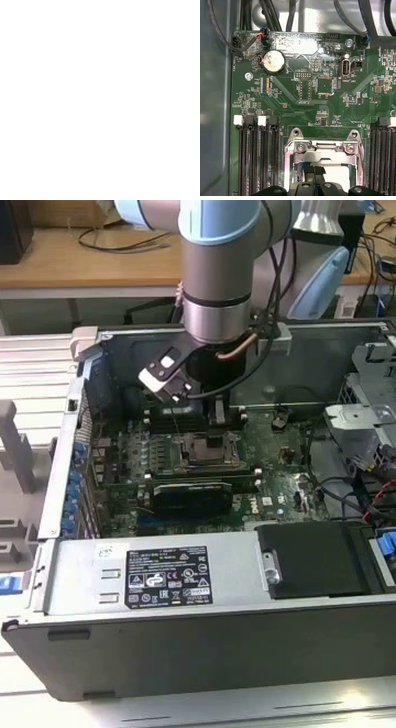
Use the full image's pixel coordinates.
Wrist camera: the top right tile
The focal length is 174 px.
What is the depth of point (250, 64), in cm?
16.5
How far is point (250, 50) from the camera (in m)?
0.17
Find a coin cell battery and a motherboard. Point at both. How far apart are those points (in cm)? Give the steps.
Coin cell battery: at (273, 61), depth ≈ 15.9 cm
Motherboard: at (308, 110), depth ≈ 16.7 cm
Gap in the image plane ≈ 5.6 cm
Depth gap = 16.7 - 15.9 = 0.8 cm
Total distance = sqrt(gap in the image plane^2 + depth gap^2) = sqrt(5.6^2 + 0.8^2) = 5.7 cm
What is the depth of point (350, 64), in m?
0.17
